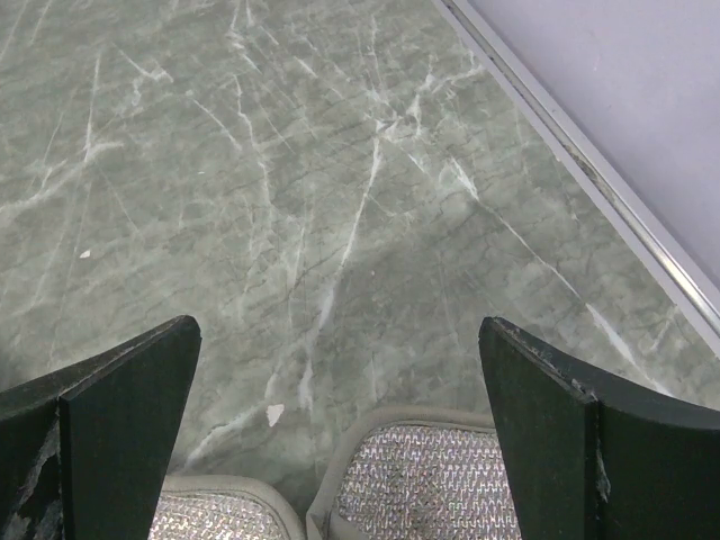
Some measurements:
**Distance, the spot at pixel (608, 210) to the spot at pixel (592, 372)?
A) 0.122 metres B) 0.197 metres**
B

**Identify whichever of the spot at pixel (592, 372) and the spot at pixel (227, 114) lies farther from the camera.
A) the spot at pixel (592, 372) B) the spot at pixel (227, 114)**
B

**Report the depth value at the spot at pixel (658, 109).
A) 0.263 metres B) 0.184 metres C) 0.129 metres D) 0.377 metres**
A

